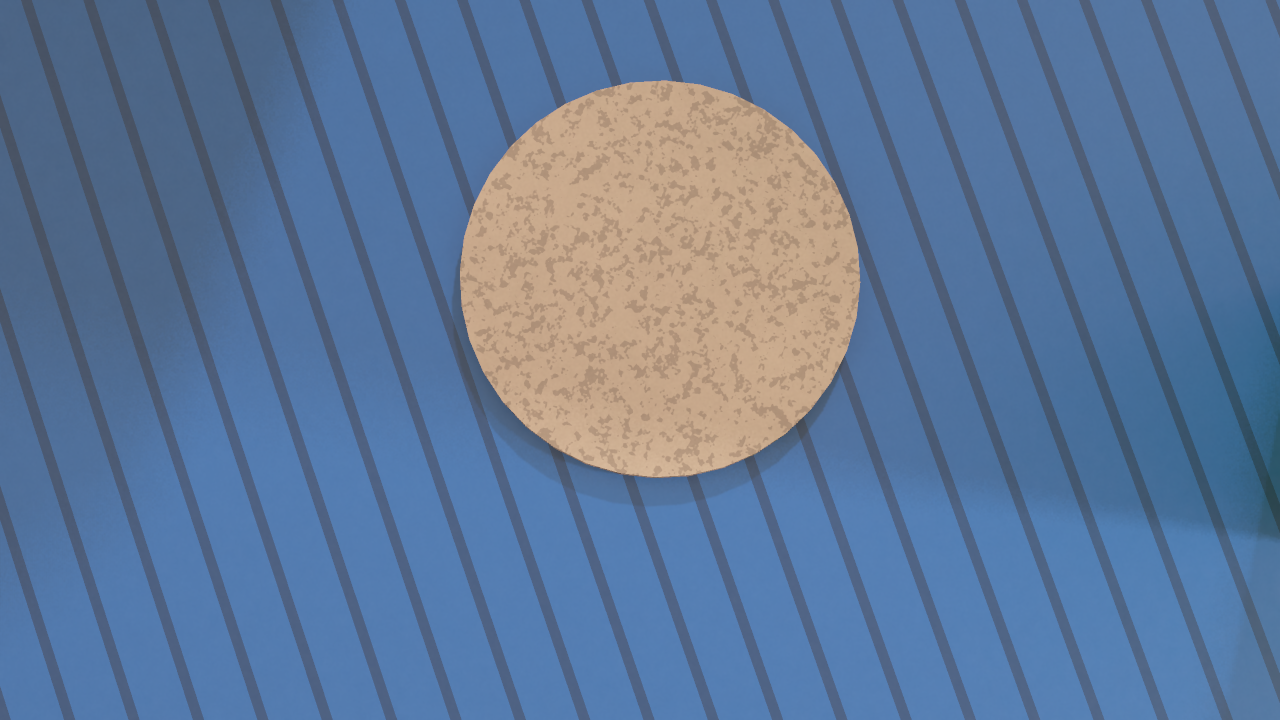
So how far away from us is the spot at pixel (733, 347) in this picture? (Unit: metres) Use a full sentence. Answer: The spot at pixel (733, 347) has a depth from the camera of 0.527 m.
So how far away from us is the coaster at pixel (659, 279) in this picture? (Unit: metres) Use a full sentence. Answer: The coaster at pixel (659, 279) has a depth from the camera of 0.529 m.
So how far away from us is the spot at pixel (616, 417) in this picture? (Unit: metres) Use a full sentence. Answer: The spot at pixel (616, 417) has a depth from the camera of 0.525 m.
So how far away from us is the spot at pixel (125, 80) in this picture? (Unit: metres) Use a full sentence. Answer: The spot at pixel (125, 80) has a depth from the camera of 0.537 m.
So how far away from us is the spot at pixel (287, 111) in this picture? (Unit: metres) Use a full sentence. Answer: The spot at pixel (287, 111) has a depth from the camera of 0.536 m.
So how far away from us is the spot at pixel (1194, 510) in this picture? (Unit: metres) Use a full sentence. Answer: The spot at pixel (1194, 510) has a depth from the camera of 0.527 m.
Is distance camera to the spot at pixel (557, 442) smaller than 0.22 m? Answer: No
